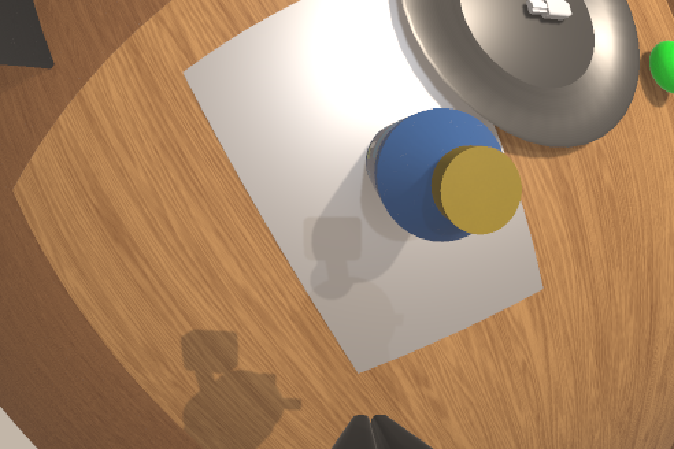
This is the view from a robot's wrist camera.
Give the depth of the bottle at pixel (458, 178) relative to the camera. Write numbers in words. Ten centimetres
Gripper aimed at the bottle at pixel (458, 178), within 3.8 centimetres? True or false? False
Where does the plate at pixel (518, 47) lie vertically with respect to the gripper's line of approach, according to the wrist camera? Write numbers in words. Up: twenty-two centimetres
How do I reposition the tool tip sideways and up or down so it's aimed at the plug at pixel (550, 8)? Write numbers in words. Right: sixteen centimetres, up: twenty-five centimetres
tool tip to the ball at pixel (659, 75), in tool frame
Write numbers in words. Right: thirty centimetres, up: twenty-three centimetres, forward: ten centimetres
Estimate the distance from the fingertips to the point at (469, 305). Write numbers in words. Twenty-two centimetres
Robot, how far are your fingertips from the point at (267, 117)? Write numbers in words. Twenty-two centimetres
